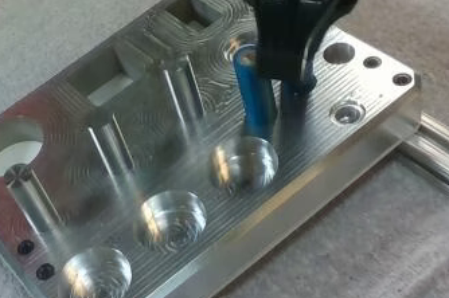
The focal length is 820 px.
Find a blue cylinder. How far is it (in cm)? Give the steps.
Position in the image: (256, 90)
Edge pixels: (247, 45), (265, 137)
Span in the image = sqrt((265 - 247)^2 + (137 - 45)^2) = 94 px
True span: about 5.3 cm
Depth = focal length * true span / span in the image = 820 * 5.3 / 94 = 46.2 cm
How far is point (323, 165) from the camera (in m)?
0.433
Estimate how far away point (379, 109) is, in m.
0.441
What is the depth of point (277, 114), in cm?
45.7
